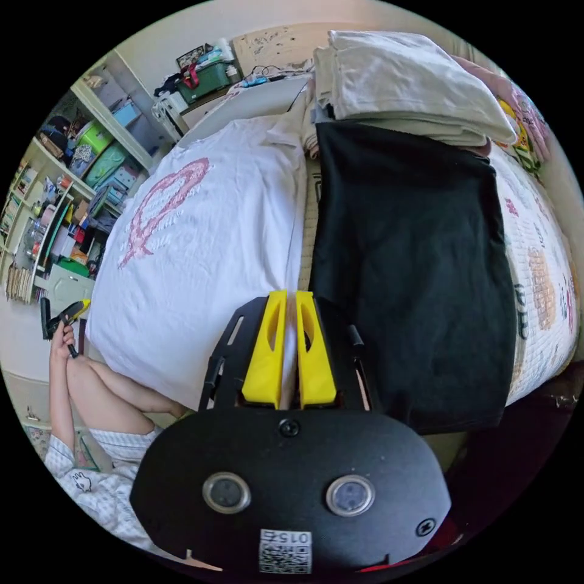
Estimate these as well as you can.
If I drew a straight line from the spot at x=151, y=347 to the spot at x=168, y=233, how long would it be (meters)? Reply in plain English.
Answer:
The real-world distance between the spot at x=151, y=347 and the spot at x=168, y=233 is approximately 0.391 m.
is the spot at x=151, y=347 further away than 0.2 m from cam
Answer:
Yes.
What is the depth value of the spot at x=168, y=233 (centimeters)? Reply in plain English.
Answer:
The spot at x=168, y=233 sits 49.5 cm from the camera.
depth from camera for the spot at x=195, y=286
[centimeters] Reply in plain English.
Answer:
The range from the camera to the spot at x=195, y=286 is 41.1 cm.
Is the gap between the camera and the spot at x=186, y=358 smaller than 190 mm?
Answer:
No.
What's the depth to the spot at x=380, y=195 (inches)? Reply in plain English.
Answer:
The camera is separated from the spot at x=380, y=195 by 12.1 in.
